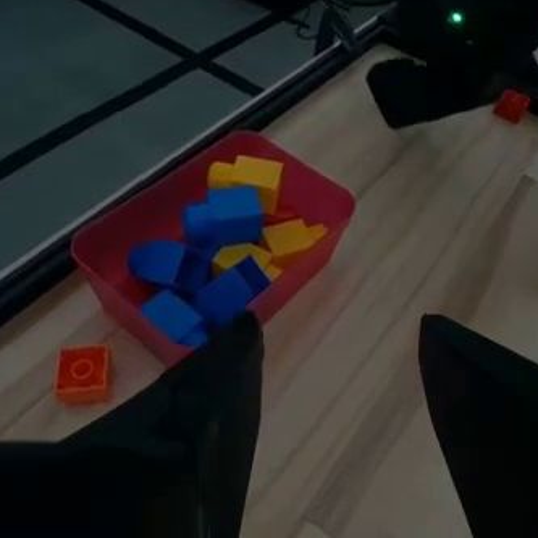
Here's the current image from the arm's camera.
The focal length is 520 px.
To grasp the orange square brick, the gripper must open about 3.6 cm.
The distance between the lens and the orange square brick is 34.9 cm.
